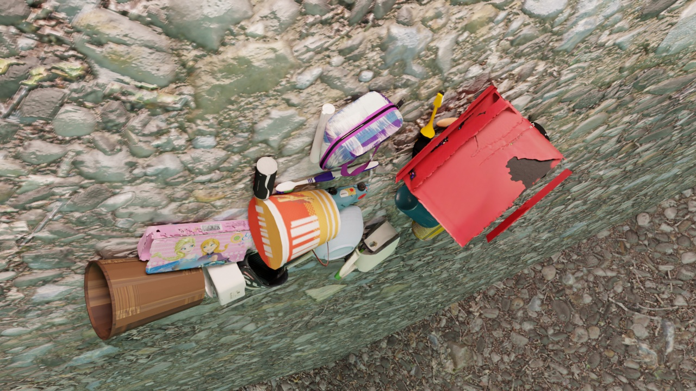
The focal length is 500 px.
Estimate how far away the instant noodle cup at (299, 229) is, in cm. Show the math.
Endpoints: (248, 224), (340, 224)
True size ≈ 15.8 cm
Apparent size = 340 - 248 = 92 px
Distance from the camera = focal length × true size / apparent size = 500 × 15.8 / 92 = 85.9 cm
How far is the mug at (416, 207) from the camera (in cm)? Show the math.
Endpoints: (398, 189), (431, 227)
True size ≈ 10.9 cm
Apparent size = √((431 - 398)² + (227 - 189)²) = 50 px
Distance from the camera = focal length × true size / apparent size = 500 × 10.9 / 50 = 109.0 cm
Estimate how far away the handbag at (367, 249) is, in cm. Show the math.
Endpoints: (377, 222), (341, 278)
True size ≈ 15.8 cm
Apparent size = √((377 - 341)² + (278 - 222)²) = 67 px
Distance from the camera = focal length × true size / apparent size = 500 × 15.8 / 67 = 117.9 cm
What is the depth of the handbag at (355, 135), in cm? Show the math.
Endpoints: (319, 163), (401, 113)
True size ≈ 14.3 cm
Apparent size = √((401 - 319)² + (163 - 113)²) = 96 px
Distance from the camera = focal length × true size / apparent size = 500 × 14.3 / 96 = 74.5 cm
